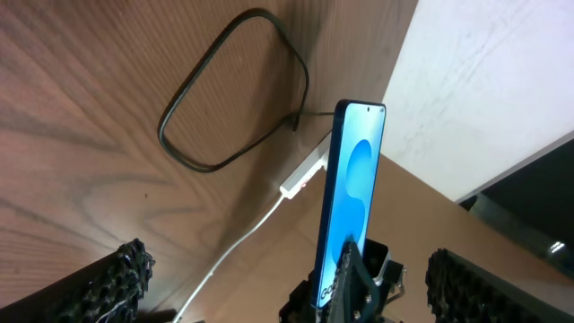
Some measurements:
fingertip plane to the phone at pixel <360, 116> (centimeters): 13
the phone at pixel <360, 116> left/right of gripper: right
